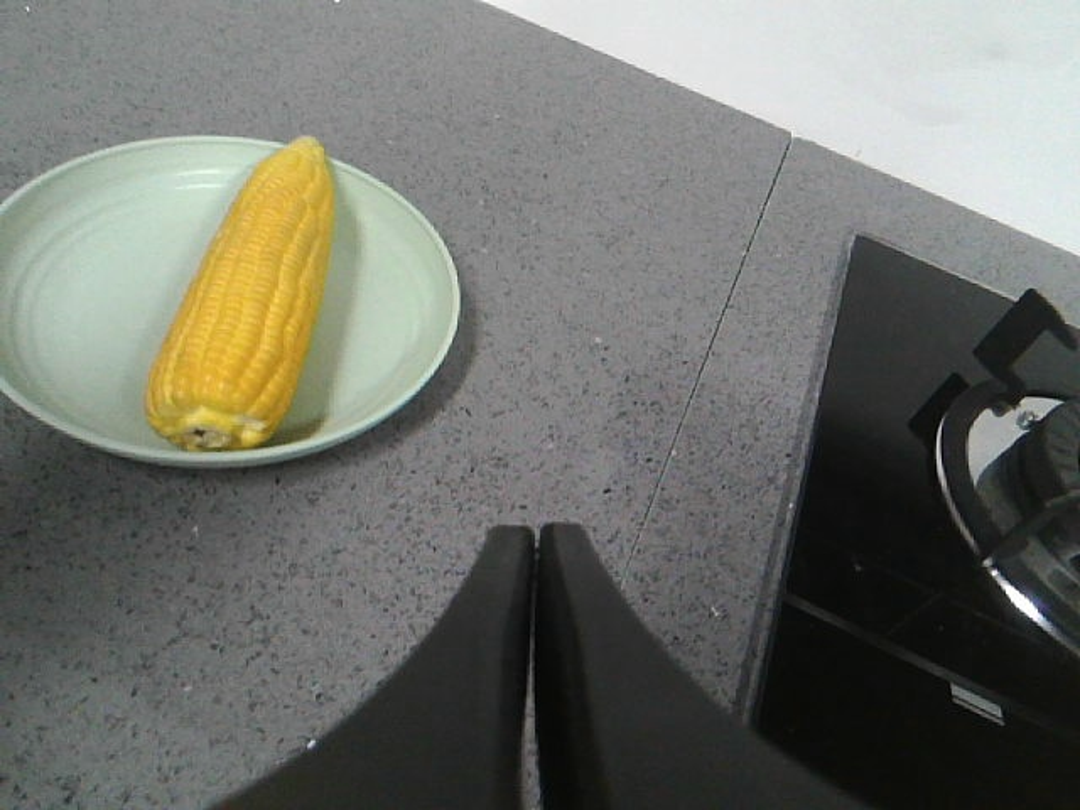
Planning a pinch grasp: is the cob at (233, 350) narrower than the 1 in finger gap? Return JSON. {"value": false}
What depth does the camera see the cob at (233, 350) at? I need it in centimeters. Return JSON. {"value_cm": 30.2}
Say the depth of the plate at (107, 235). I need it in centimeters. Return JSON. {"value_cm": 37.9}
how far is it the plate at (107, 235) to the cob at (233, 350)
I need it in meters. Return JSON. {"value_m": 0.127}
